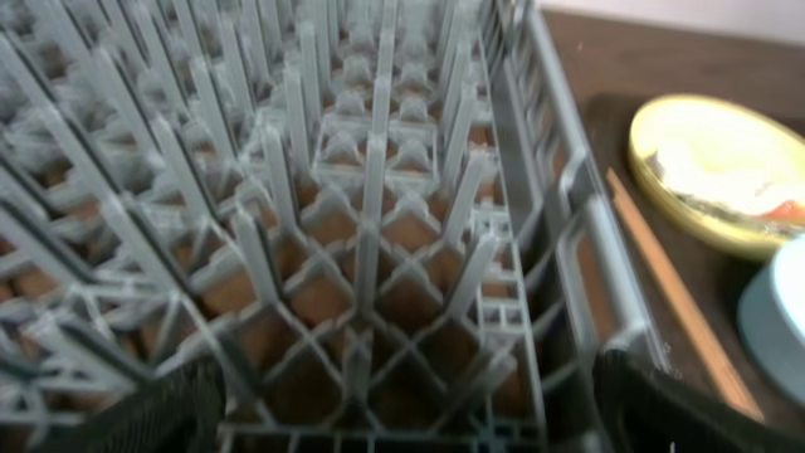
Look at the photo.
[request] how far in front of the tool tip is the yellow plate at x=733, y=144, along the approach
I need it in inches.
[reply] 12.4
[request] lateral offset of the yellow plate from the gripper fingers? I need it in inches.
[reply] 12.4 right
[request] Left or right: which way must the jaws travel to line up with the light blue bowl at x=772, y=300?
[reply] right
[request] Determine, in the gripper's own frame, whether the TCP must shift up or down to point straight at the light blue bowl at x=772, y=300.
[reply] down
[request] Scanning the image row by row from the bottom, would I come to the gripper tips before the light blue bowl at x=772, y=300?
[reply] yes
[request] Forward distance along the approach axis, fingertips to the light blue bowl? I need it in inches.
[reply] 5.3
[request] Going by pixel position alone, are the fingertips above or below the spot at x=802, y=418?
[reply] above
